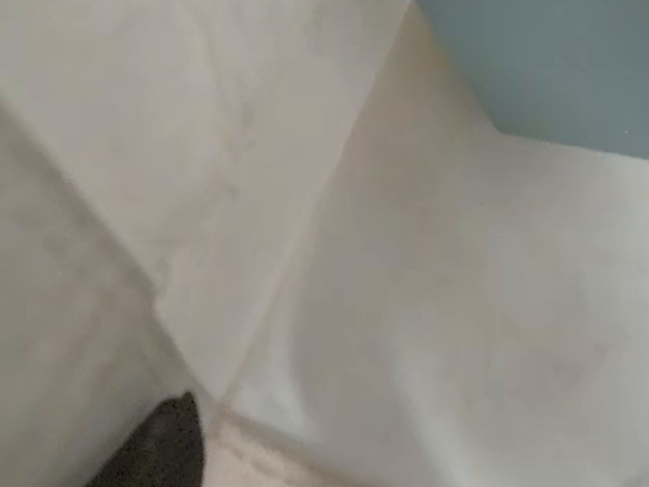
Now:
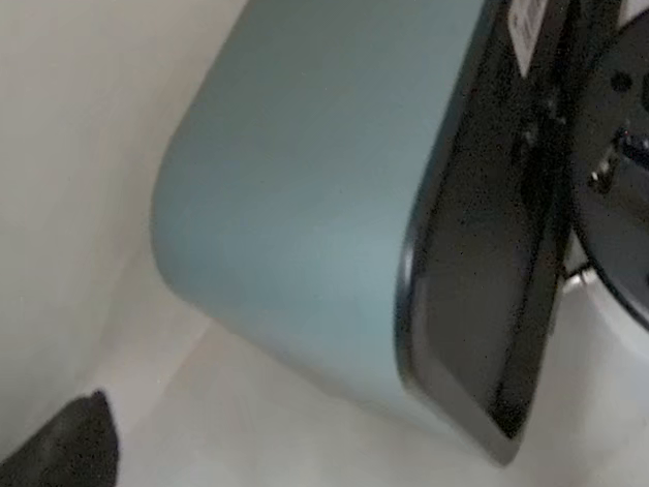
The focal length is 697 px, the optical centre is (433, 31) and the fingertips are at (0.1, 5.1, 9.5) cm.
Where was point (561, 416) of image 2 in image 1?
out of view
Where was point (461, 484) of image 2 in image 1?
[641, 219]
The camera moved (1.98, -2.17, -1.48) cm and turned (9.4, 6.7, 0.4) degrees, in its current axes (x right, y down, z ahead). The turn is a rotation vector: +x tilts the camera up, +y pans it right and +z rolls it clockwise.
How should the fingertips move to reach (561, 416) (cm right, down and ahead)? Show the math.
In image 1: out of view, so can't triangulate
Depth ≈ 17.4 cm
Right of the camera ≈ 3.2 cm
Down from the camera ≈ 9.0 cm
Offset = (right, down, depth) − fingertips = (3.2, 9.0, 17.4) − (0.1, 5.1, 9.5) = (3.1, 3.9, 7.9) cm
Between the fingers? no
